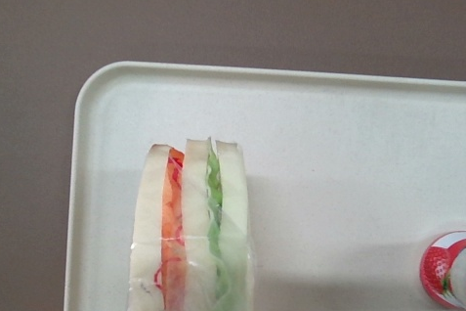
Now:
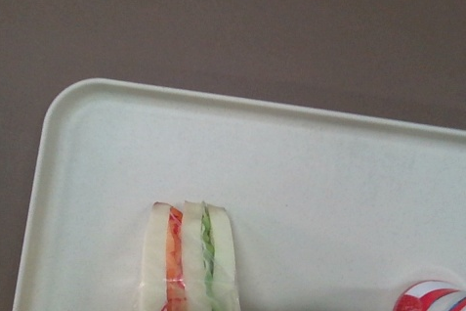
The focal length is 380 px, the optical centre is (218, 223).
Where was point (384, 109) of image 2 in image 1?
[403, 67]
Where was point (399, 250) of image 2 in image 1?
[424, 205]
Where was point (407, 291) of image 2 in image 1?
[434, 243]
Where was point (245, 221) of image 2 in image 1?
[274, 188]
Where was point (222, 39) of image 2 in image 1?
[238, 11]
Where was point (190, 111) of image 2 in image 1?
[213, 86]
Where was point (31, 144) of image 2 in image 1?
[64, 131]
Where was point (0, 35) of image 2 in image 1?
[23, 27]
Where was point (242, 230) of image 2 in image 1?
[272, 197]
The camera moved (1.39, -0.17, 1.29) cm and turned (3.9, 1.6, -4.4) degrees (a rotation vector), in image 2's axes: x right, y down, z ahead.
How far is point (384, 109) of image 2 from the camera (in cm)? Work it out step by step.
In image 1: (403, 67)
Lens distortion: small
Without the rotation = (403, 67) rotated by (-3.9, -1.6, 4.4) degrees = (396, 112)
Shift in x = 396 - 384 = 12 px
Pixels from centre = 396 - 218 = 178 px
Depth = (focal length * move right - pixels from centre * move ahead) / shift = (380 * 1.39 - 178 * 1.29) / 12 = (528.2 - 229.62) / 12 = 298.58 / 12 = 24.9 cm
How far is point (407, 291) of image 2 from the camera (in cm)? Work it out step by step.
In image 1: (434, 243)
Lens distortion: small
Without the rotation = (434, 243) rotated by (-3.9, -1.6, 4.4) degrees = (419, 285)
Shift in x = 419 - 407 = 12 px
Pixels from centre = 419 - 218 = 201 px
Depth = (focal length * move right - pixels from centre * move ahead) / shift = (380 * 1.39 - 201 * 1.29) / 12 = (528.2 - 259.29) / 12 = 268.91 / 12 = 22.4 cm
